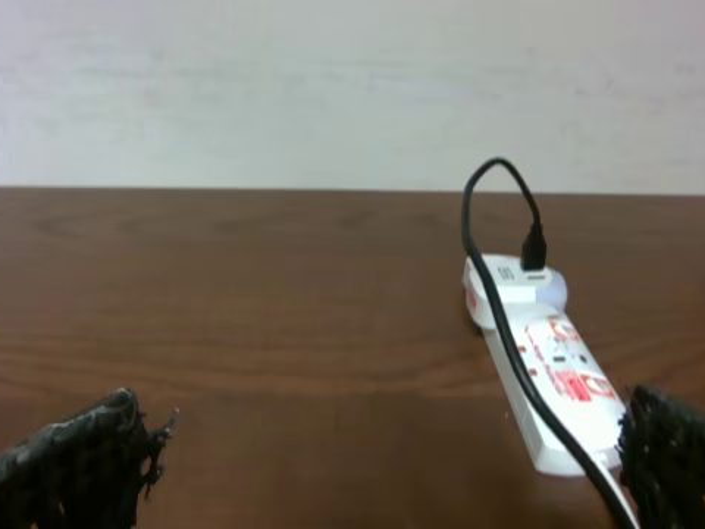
I want to know how far the point at x=391, y=91 is from the camera. In inches, please.
Answer: Roughly 21.8in.
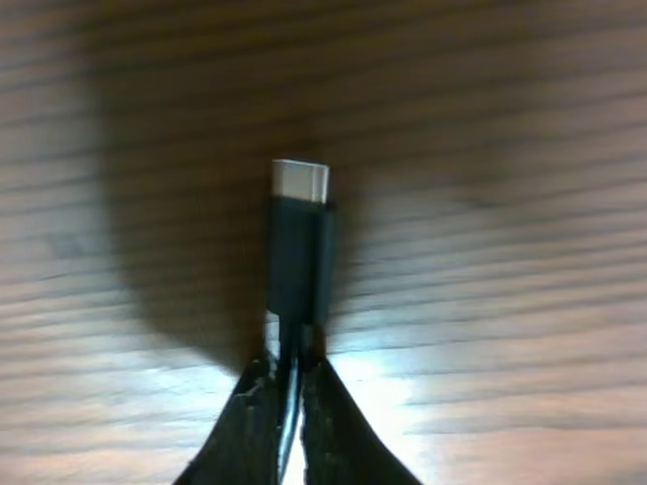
I want to know how far the point at x=80, y=68 is from the camera. In inches, please.
Answer: Roughly 2.6in.
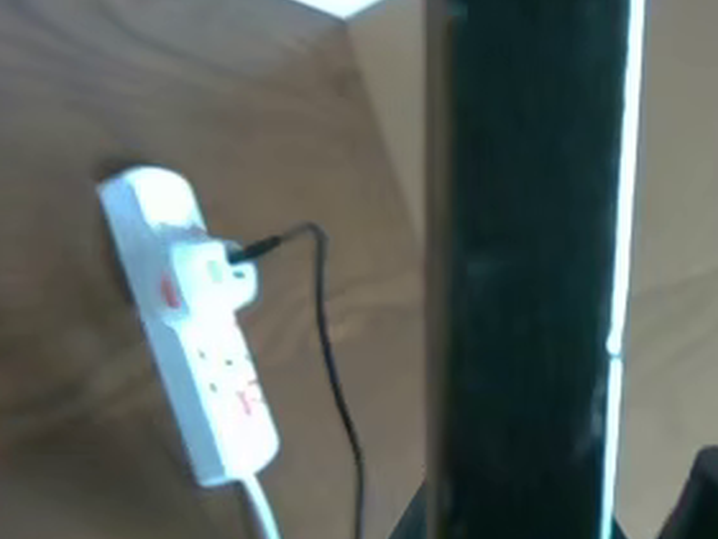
I want to know how far the point at x=108, y=131 is from the camera. In inches, please.
Answer: Roughly 22.9in.
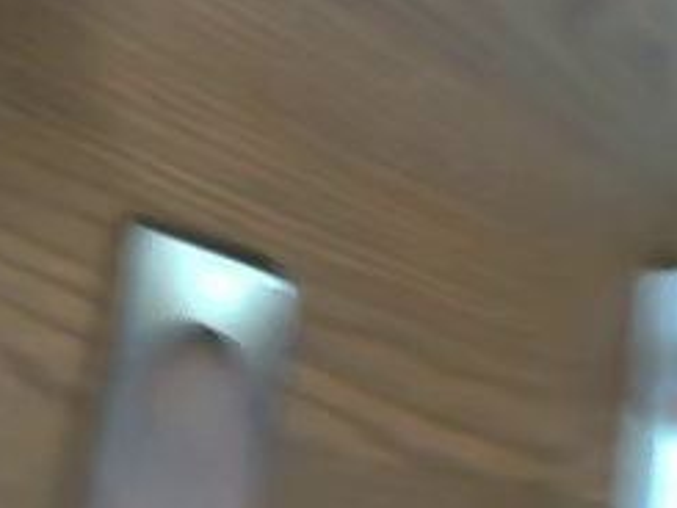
I want to know how far the point at x=429, y=418 is from the camera. In inches, please.
Answer: Roughly 16.9in.
